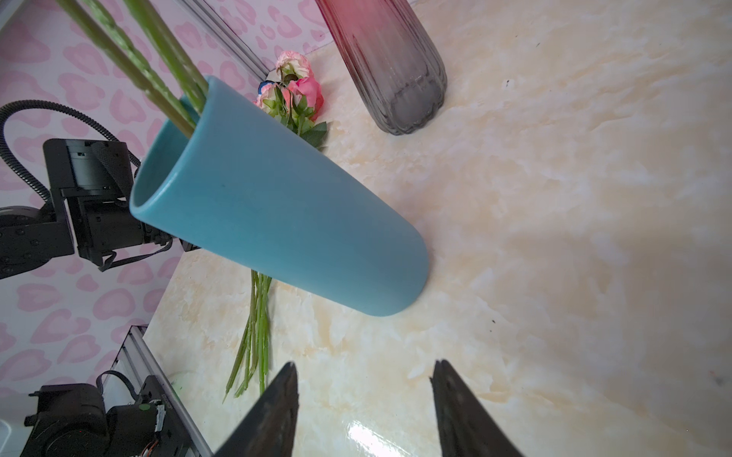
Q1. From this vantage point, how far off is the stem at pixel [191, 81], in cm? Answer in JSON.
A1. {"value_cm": 10.8}

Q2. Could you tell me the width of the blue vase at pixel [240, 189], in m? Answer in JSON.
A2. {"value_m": 0.076}

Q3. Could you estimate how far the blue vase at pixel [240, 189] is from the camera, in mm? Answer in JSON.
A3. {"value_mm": 113}

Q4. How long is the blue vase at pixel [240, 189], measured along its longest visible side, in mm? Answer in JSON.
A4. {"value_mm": 216}

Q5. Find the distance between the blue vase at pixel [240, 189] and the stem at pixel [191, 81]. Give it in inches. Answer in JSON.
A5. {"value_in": 1.8}

